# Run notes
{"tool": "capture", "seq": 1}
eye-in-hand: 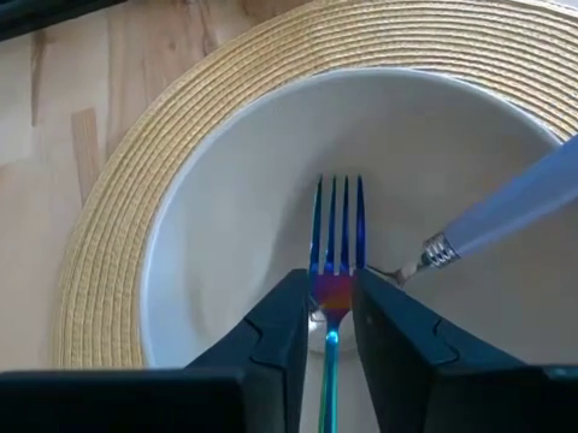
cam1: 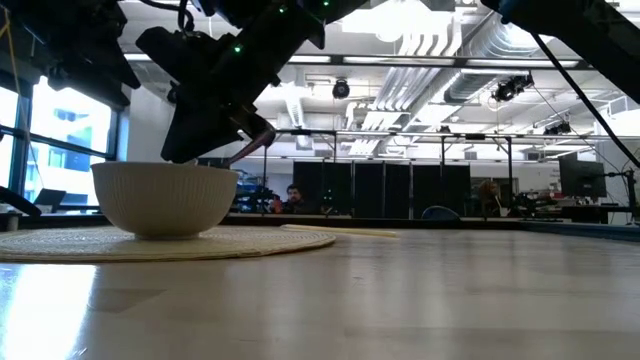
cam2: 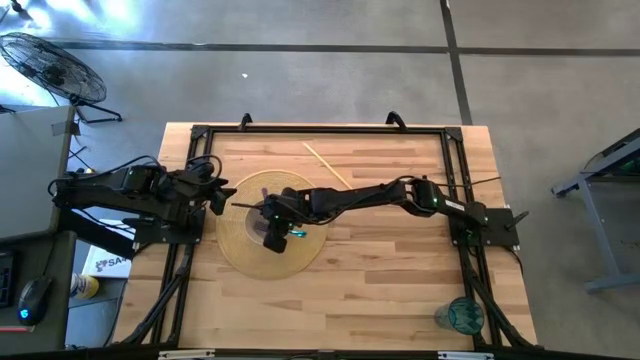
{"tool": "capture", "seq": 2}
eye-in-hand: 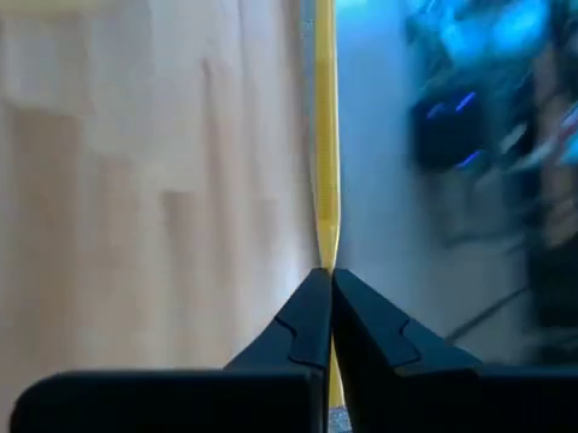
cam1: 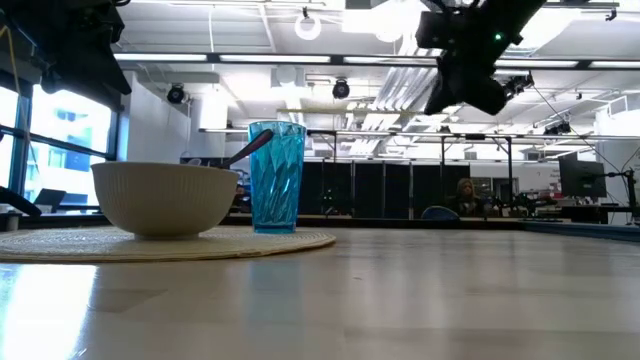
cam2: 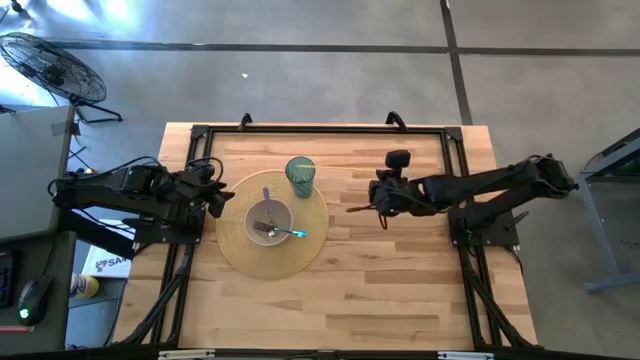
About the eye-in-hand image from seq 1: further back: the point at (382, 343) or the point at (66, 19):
The point at (66, 19).
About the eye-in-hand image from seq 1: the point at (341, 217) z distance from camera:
16.2 centimeters.
